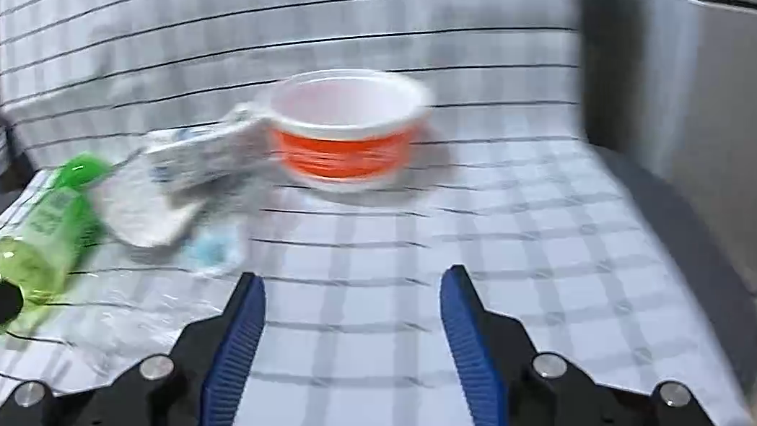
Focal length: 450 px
- Roughly how far is the chair at pixel (706, 237) from the green bottle at pixel (53, 227) in the actual scene? Answer in a sentence.
- I get 522 millimetres.
- Can the hand, opened 50 millimetres, get around the orange-banded cup at pixel (348, 140)? Answer yes or no.
- No.
- How far is the crumpled white-and-blue carton at pixel (200, 154) located from the small blue-printed packet at pixel (211, 248)? Tell me briefly.
- About 76 millimetres.
- What's the as-the-crow-flies distance from the orange-banded cup at pixel (348, 140) to the checked cloth at pixel (496, 252)? Tell me briefly.
- About 137 millimetres.
